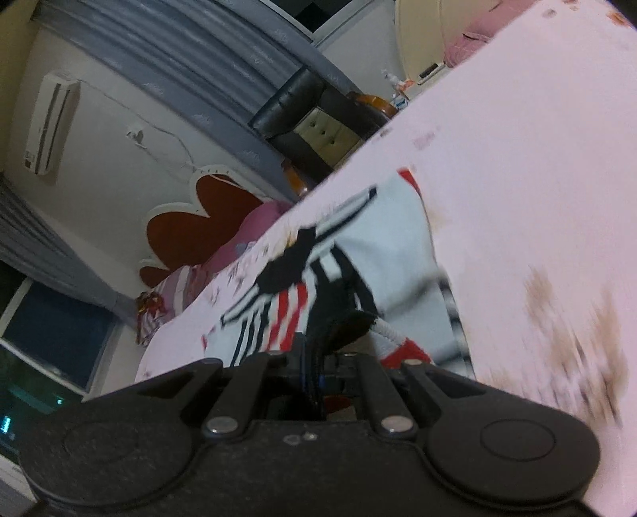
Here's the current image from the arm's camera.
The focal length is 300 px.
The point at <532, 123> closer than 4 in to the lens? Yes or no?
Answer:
No.
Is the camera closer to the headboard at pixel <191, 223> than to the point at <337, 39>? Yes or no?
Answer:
No.
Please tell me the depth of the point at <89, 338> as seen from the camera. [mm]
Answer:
1823 mm.
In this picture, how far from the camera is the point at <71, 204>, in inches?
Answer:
72.2 in.
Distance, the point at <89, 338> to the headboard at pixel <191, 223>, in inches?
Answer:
50.3 in.
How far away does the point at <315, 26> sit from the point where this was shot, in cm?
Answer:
123.9 cm.
